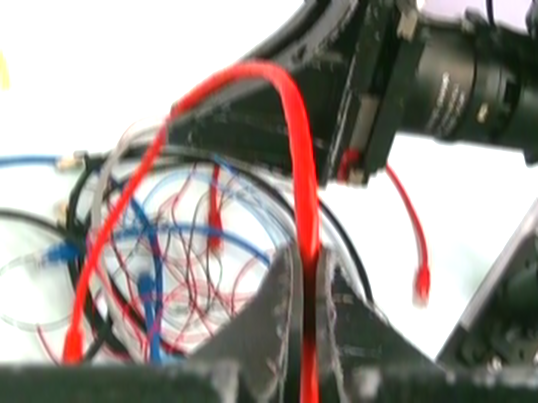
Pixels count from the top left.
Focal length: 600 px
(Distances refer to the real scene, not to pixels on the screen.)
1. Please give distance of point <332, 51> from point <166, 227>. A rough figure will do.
Approximately 31 cm.
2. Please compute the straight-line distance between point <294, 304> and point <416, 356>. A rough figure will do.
Approximately 3 cm.
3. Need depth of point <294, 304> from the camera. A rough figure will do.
Approximately 11 cm.
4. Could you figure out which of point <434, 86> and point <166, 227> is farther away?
Point <166, 227>.
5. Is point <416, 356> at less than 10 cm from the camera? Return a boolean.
True
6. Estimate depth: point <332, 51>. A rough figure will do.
Approximately 25 cm.
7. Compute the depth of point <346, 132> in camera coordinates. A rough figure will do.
Approximately 27 cm.
